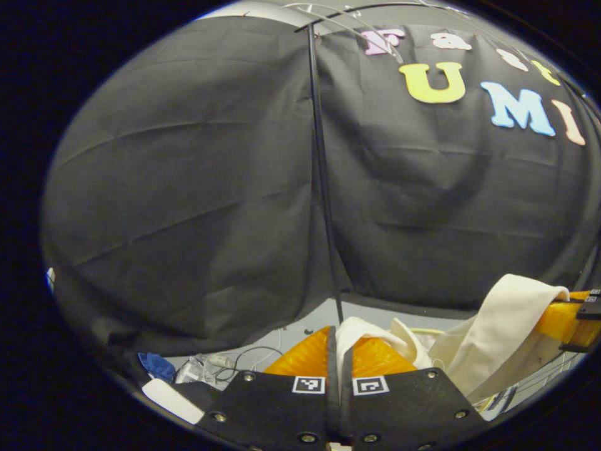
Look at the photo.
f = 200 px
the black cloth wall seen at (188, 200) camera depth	0.60 meters.
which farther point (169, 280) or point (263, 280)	Point (263, 280).
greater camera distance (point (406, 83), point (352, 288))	Point (352, 288).
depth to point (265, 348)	0.76 meters.
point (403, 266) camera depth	0.80 meters.
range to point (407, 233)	0.76 meters.
